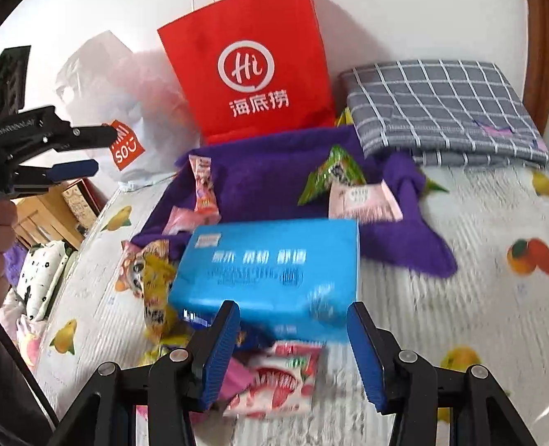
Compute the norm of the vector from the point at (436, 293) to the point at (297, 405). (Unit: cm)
15.2cm
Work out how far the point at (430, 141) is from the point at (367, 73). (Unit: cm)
20.3cm
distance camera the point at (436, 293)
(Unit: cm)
18.6cm
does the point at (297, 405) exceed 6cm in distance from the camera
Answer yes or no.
yes
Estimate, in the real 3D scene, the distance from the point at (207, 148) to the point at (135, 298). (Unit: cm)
27.3cm
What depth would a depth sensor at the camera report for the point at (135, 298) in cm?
28.0cm
